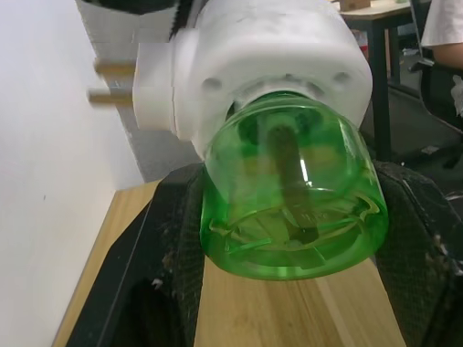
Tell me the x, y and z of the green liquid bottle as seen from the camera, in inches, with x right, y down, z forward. (0.3, 0.5, 2.8)
